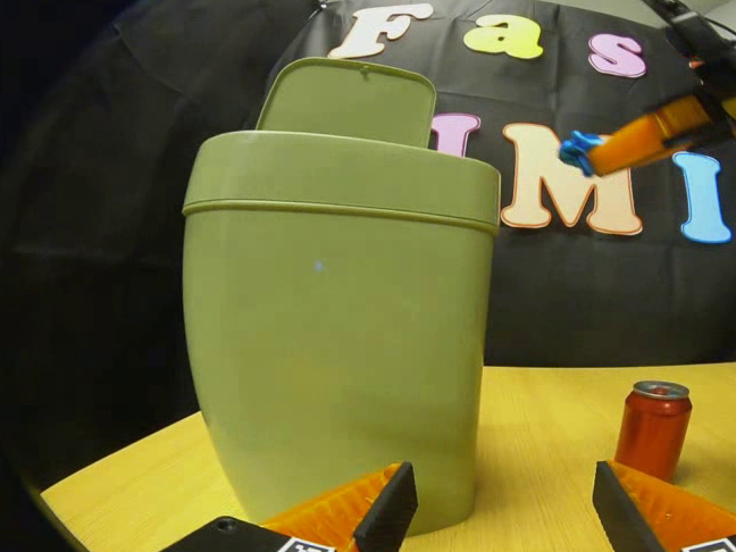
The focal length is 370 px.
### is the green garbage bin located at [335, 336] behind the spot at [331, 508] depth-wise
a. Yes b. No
a

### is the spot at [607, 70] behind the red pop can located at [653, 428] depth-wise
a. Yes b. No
a

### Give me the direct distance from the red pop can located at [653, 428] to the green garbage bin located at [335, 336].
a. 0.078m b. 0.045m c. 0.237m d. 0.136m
c

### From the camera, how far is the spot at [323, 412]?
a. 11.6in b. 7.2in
b

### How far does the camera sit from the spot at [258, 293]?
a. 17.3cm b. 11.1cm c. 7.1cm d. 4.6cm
a

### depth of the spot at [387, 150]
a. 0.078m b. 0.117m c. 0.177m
c

